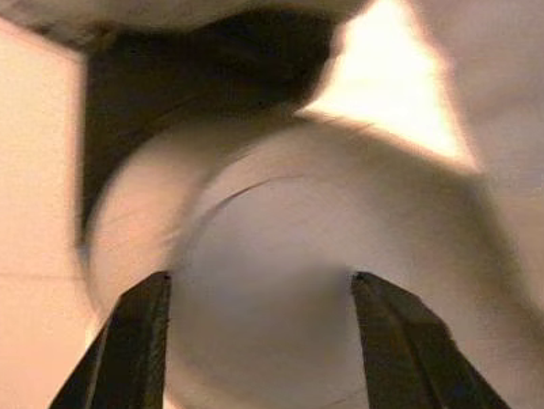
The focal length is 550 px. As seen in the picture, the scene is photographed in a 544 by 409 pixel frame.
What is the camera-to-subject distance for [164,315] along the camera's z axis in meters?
0.091

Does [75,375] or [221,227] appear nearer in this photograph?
[75,375]

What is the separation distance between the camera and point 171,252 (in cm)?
11.4

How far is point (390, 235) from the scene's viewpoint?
11.5 centimetres

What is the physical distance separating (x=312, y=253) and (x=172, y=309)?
0.030 m

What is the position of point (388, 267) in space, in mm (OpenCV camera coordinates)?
(23, 12, 112)

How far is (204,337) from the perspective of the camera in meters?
0.110

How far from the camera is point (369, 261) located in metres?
0.112

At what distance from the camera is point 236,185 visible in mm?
115

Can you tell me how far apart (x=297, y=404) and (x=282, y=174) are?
4.7cm

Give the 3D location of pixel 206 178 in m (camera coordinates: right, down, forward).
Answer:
(-0.014, -0.005, 0.119)

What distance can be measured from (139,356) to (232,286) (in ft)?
0.113

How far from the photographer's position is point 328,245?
4.39 inches

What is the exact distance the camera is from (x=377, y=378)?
0.307 feet

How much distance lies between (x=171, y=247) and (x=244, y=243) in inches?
0.64

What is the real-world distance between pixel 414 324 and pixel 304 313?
1.06 inches

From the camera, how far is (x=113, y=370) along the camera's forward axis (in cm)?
7.5

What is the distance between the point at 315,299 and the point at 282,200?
0.021 meters

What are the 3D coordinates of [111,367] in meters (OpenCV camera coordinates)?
(-0.022, 0.023, 0.075)

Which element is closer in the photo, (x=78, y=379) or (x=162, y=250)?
(x=78, y=379)

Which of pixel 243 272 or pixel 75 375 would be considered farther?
pixel 243 272
